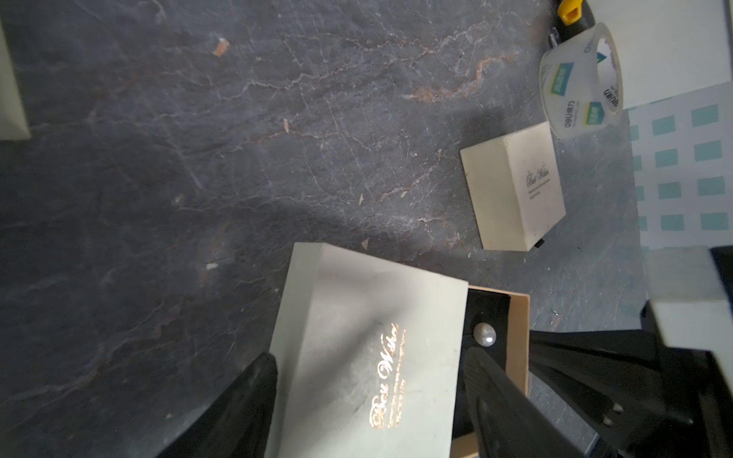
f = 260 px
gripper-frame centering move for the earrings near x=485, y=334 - right 8 centimetres / down 5 centimetres
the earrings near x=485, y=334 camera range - 17 centimetres
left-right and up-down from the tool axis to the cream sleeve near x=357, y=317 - left 0 centimetres / up 1 centimetre
